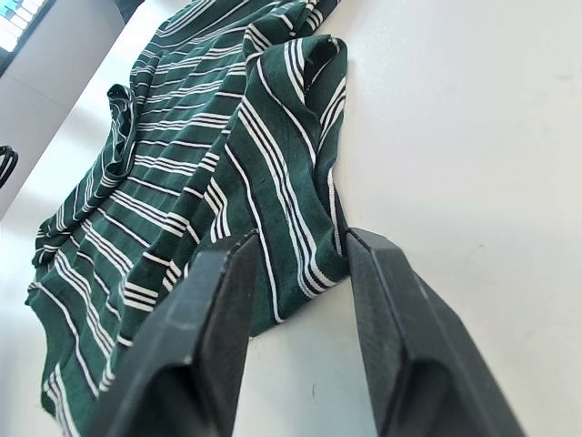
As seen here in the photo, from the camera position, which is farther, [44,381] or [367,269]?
[44,381]

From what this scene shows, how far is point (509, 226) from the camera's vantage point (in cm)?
8.6

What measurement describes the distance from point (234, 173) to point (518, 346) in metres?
0.139

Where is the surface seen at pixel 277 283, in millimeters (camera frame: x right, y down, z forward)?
(-7, 22, 116)

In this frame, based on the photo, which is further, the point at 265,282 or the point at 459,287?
the point at 265,282

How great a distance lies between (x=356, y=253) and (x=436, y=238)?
0.032 m

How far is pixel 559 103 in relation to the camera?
0.299 ft

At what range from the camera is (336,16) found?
174 mm

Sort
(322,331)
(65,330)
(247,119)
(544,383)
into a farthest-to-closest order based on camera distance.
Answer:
(65,330) → (247,119) → (322,331) → (544,383)

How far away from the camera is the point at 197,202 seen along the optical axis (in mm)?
168

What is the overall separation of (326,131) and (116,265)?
18.4 cm

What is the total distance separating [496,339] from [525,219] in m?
0.037

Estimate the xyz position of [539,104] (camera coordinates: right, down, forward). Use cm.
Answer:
(8.5, -4.4, 9.4)

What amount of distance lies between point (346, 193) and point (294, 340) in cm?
6.4

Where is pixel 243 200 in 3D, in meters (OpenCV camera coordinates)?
(-0.027, -0.017, 0.147)

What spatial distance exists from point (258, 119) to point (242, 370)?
121 millimetres

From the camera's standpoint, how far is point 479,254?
0.088m

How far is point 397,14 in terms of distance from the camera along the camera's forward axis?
0.144 m

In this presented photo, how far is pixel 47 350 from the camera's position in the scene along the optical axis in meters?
0.216

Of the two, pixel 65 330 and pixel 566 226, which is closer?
pixel 566 226

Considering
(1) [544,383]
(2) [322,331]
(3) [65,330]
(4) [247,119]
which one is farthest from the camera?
(3) [65,330]

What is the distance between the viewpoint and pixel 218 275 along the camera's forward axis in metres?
0.066

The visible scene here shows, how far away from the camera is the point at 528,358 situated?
74mm
